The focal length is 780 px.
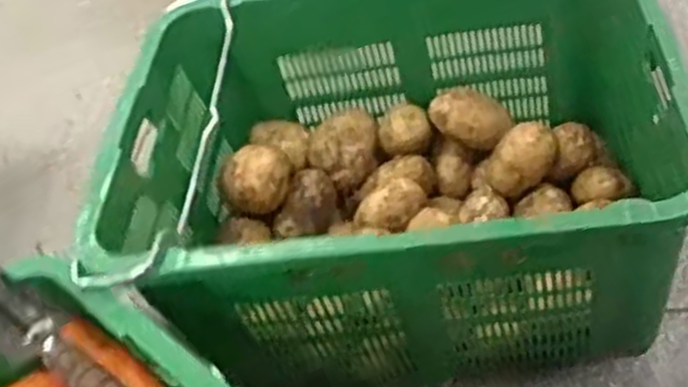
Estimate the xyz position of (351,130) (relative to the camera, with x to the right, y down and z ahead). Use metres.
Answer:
(0.014, -0.095, 1.196)

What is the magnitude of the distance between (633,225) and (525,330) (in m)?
0.254

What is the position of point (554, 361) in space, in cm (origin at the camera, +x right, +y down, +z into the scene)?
(28.4, 22.8, 104.2)

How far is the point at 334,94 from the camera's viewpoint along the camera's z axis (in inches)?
49.85

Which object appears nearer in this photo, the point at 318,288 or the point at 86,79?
the point at 318,288

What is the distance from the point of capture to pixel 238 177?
110.0cm

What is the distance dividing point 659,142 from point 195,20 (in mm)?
665

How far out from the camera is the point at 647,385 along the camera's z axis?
1013 millimetres

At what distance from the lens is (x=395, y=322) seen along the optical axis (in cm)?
96.3

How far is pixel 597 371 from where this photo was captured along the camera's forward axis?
1044 millimetres

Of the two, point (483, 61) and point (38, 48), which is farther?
point (38, 48)

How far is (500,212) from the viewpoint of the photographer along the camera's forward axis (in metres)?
1.108

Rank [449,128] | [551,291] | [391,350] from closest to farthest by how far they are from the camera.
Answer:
[551,291]
[391,350]
[449,128]

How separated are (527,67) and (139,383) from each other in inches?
28.36

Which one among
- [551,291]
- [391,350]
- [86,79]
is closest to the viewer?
[551,291]

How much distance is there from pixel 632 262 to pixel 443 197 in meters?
0.394

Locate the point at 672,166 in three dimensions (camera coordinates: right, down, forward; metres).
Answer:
(0.379, -0.028, 0.854)

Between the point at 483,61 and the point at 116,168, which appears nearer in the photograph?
the point at 116,168

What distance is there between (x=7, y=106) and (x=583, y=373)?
131.3 cm

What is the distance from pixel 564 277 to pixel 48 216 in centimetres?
91.2

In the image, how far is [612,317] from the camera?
36.91 inches

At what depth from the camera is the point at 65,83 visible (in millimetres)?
1795

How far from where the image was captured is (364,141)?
1187mm
